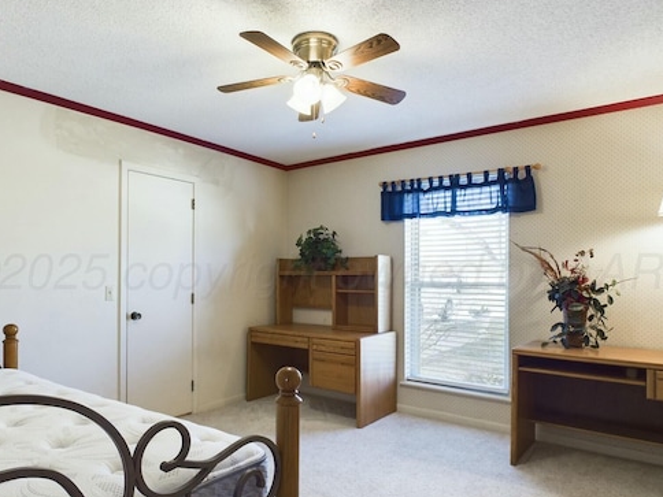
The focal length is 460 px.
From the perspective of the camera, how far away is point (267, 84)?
238 cm

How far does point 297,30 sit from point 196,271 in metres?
2.38

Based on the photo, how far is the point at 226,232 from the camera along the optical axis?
14.3 ft

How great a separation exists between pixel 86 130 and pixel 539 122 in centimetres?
335

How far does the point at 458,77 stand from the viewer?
2.90 m

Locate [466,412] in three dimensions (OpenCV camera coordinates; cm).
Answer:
(112, 138, 382)

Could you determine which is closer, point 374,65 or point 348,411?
point 374,65

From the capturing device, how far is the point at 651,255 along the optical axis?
3.21 m

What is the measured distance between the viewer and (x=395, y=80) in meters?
2.93

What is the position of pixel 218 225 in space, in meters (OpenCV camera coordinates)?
(-1.06, -0.21, 4.29)

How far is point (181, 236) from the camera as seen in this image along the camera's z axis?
393cm

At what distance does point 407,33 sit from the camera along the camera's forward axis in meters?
2.39

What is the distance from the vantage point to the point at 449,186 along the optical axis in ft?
13.0

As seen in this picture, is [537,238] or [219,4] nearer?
[219,4]

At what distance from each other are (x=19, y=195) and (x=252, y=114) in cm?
166

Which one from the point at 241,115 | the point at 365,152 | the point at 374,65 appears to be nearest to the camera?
the point at 374,65

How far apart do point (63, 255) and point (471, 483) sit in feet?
9.99

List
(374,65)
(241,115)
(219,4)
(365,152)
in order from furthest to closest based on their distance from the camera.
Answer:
(365,152)
(241,115)
(374,65)
(219,4)

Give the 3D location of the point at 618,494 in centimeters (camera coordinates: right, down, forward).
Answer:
(163, 141, 262)

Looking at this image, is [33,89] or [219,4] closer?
[219,4]

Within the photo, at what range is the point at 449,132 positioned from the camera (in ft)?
13.0

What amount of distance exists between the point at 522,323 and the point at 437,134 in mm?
1712

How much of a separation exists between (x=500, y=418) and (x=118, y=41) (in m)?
3.68
